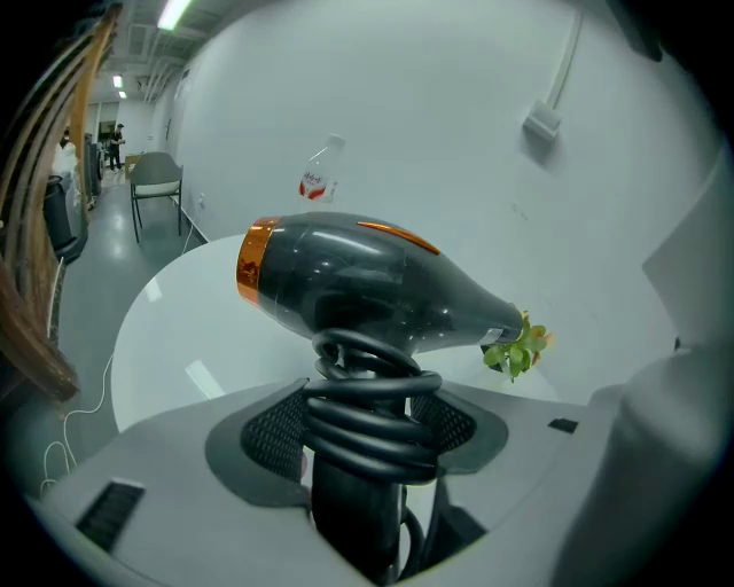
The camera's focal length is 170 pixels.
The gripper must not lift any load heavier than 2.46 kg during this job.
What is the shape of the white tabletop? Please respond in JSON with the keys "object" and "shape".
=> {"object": "white tabletop", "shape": "round"}
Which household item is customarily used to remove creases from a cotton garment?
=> A clothes iron
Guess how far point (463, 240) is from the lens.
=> Around 44.2 centimetres
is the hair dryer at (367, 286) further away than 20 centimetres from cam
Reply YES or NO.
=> NO
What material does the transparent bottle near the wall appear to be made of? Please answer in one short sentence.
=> The bottle appears to be made of clear plastic.
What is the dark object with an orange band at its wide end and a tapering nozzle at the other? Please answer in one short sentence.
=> It is a hair dryer.
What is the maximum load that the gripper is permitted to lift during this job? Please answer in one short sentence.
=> The gripper is permitted to lift a maximum load of 2.46 kg.
